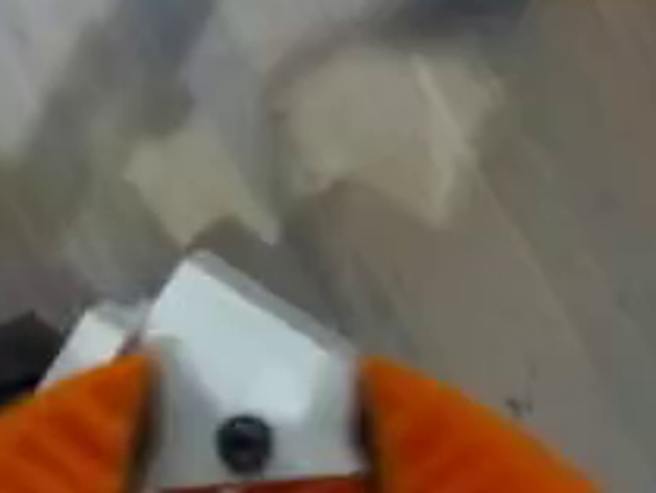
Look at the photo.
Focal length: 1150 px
Measured from the camera, pixel [161, 1] is 36 centimetres away.
Measured from the camera, pixel [196, 343] is 20 centimetres away.
Measured from the camera, pixel [95, 117] is 37 centimetres away.
Measured from the camera, pixel [161, 133] is 36 centimetres away.
Measured from the camera, pixel [306, 303] is 37 centimetres away.
Measured from the camera, pixel [409, 362] is 37 centimetres away.
